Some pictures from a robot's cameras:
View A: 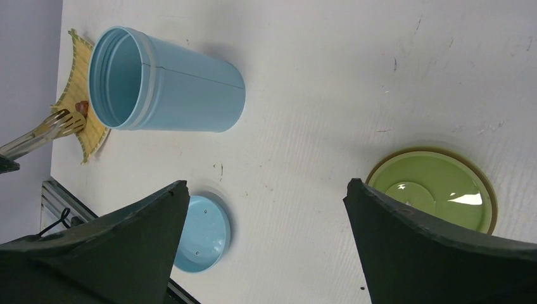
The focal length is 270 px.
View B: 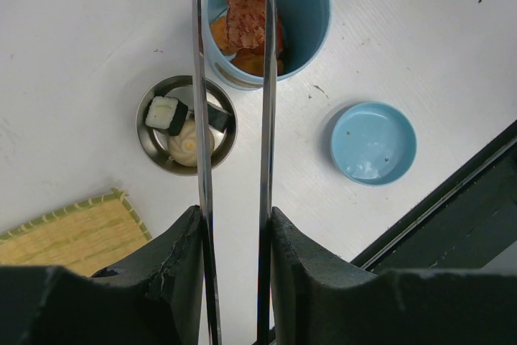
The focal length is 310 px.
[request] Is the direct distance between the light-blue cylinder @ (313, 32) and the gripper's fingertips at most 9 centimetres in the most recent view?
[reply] nope
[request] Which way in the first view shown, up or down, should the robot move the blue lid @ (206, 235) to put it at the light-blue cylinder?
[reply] up
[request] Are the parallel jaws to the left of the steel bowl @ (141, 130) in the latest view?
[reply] nope
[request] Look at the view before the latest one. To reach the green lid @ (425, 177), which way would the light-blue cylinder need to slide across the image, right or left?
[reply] right
